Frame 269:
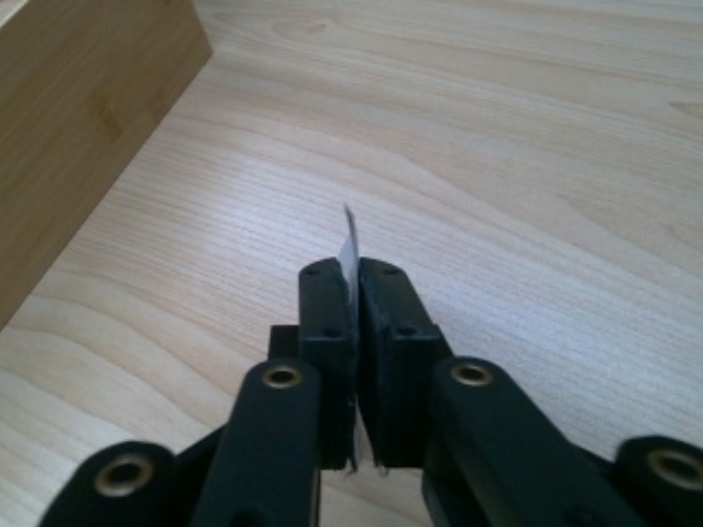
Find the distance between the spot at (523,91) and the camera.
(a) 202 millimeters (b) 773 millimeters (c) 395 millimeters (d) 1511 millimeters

a

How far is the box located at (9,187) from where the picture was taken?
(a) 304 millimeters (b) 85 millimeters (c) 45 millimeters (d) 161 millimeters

d

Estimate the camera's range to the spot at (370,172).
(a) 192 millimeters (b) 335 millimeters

a

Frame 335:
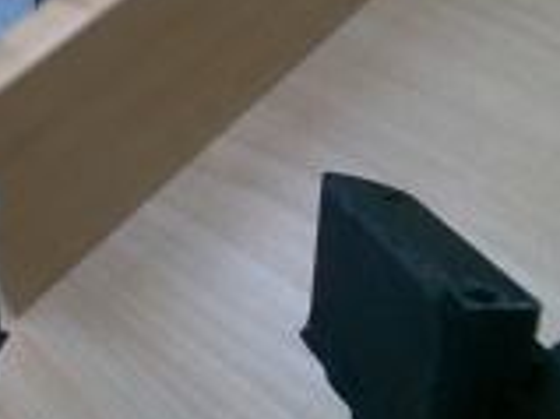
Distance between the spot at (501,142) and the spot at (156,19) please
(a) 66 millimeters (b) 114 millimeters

b

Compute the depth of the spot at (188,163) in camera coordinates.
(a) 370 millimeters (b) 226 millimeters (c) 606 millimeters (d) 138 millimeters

b

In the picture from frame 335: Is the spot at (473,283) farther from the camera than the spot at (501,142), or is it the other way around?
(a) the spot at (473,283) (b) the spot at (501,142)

b

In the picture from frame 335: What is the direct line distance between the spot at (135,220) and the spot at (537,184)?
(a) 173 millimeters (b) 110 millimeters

b

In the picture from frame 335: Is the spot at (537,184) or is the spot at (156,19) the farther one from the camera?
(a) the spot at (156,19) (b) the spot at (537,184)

b

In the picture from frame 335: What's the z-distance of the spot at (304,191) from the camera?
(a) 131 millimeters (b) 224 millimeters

b

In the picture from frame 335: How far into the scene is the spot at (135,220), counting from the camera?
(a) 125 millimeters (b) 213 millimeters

b

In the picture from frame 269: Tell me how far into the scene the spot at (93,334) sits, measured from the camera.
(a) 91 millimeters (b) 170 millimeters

b

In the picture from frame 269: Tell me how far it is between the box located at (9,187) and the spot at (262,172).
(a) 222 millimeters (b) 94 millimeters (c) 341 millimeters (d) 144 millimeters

b

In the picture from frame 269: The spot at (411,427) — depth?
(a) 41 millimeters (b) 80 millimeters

b

